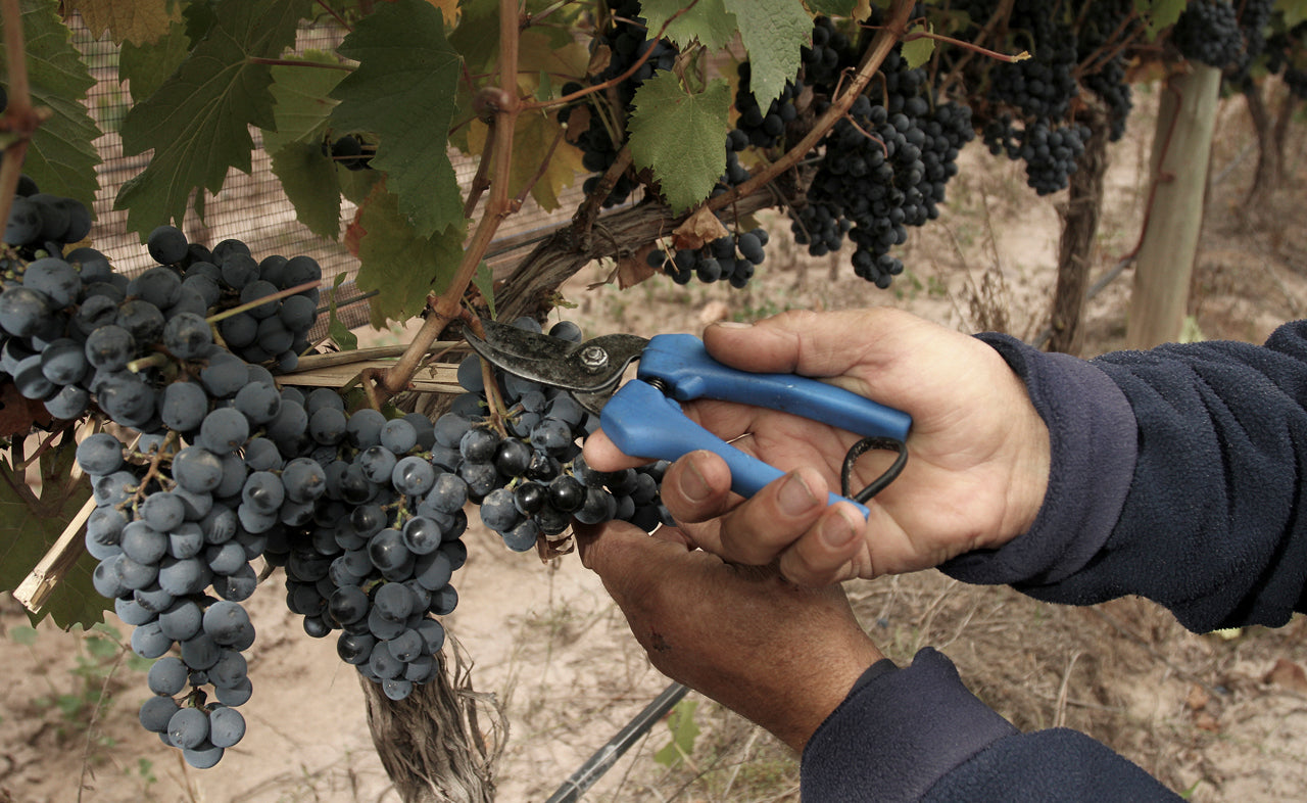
Q1. i need the depth for the pruning shears at (684, 382)
[millimeters] Leave out the unit.
A1. 477

Q2. To grasp the grape cluster at (369, 540), what opening width is needed in millimeters? Leave out the unit.
A2. 75

Q3. Wider than 40 millimeters? I mean the curved shear blade at (560, 359).
A3. no

Q4. Compute the depth of the curved shear blade at (560, 359) in camera coordinates. [millimeters] Leave out the unit.
A4. 466

